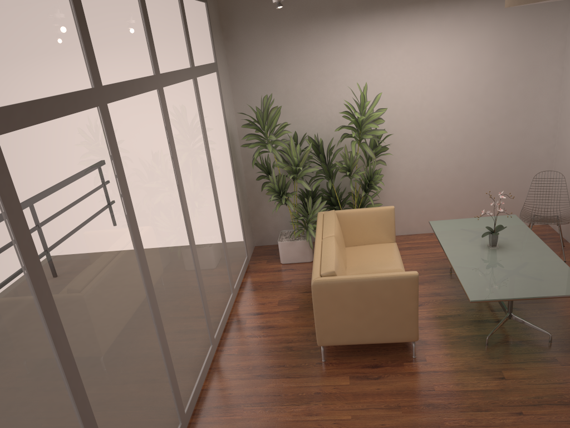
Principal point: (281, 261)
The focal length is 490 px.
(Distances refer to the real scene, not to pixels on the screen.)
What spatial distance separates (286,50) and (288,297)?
2992 millimetres

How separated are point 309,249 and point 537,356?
9.72ft

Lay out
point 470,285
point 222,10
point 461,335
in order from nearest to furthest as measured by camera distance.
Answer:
point 470,285, point 461,335, point 222,10

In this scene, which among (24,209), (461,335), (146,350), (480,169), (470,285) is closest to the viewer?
(24,209)

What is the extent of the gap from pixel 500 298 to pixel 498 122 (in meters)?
3.11

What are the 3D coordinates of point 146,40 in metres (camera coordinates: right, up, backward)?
(-0.96, 1.57, -3.50)

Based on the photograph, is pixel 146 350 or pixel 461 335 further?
pixel 461 335

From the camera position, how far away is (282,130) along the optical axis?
579 cm

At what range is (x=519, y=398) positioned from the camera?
3.63 meters

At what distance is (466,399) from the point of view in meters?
3.69

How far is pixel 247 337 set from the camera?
484cm

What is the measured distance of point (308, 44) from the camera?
589cm

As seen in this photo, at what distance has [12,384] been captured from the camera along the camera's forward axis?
1.90 meters

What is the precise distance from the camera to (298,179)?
228 inches

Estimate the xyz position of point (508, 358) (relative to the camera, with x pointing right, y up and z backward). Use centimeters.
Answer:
(188, -80, -407)

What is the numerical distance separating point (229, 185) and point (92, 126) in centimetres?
308

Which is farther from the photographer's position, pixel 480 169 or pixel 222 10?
pixel 480 169

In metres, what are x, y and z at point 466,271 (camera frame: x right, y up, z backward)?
(1.65, -0.08, -4.36)

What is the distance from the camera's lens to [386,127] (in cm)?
620

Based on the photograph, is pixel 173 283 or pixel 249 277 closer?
pixel 173 283

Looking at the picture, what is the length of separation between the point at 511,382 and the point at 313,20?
448 cm

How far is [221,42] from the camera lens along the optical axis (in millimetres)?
5841

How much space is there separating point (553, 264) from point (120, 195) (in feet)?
11.8
